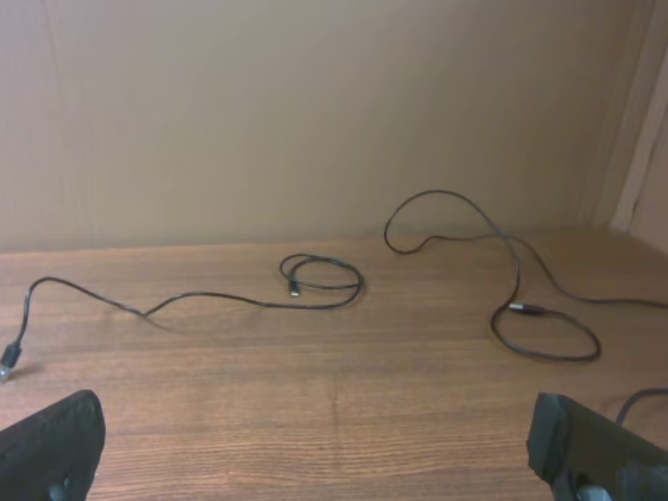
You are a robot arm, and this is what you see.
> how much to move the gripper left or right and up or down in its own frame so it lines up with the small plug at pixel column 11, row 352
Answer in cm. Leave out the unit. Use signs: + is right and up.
-26.8, -16.7
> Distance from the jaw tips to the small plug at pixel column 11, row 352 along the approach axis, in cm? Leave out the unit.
23.6
